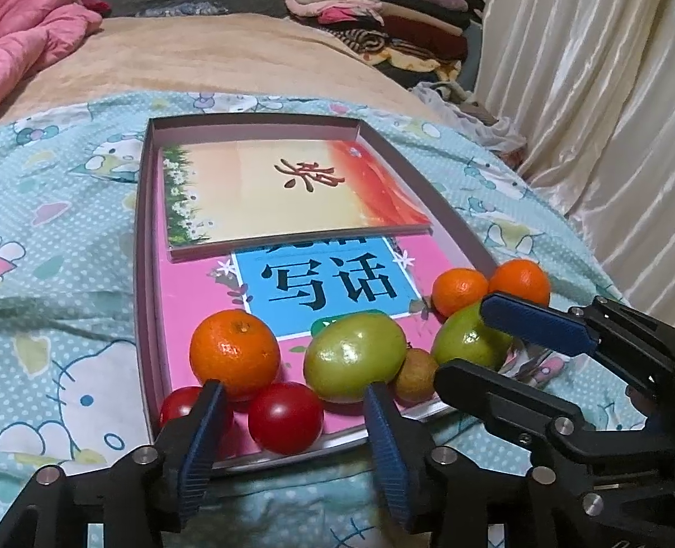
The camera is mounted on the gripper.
(1) how far away is the small brown kiwi near column 415, row 383 from the camera in this shot
Use cm. Tell me briefly.
Solution: Looks like 15.8 cm.
(2) Which is closer to where the photo was taken from, the spot at pixel column 372, row 272 or the green fruit near column 355, row 357? Answer in a sentence.
Solution: The closer one is the green fruit near column 355, row 357.
(3) Which is further into the scene, the spot at pixel column 115, row 301 or the spot at pixel column 561, row 156? Tell me briefly.
Solution: the spot at pixel column 561, row 156
(4) Looking at this photo, what's the depth of the spot at pixel column 154, row 348, in cm? Answer in a sentence.
Solution: It's 14.6 cm away.
(5) For this image, determine the depth of the spot at pixel column 528, row 380. Use cm. Tell me briefly.
Solution: Maybe 18.7 cm.
(6) In terms of distance to the camera, which is greater: the spot at pixel column 375, row 352 or the spot at pixel column 510, row 221? Answer in a sentence.
Solution: That's the spot at pixel column 510, row 221.
(7) Distance between the green fruit near column 355, row 357 and the spot at pixel column 528, row 380 please
Use cm. Tell me briefly.
Solution: Roughly 12.6 cm in a straight line.
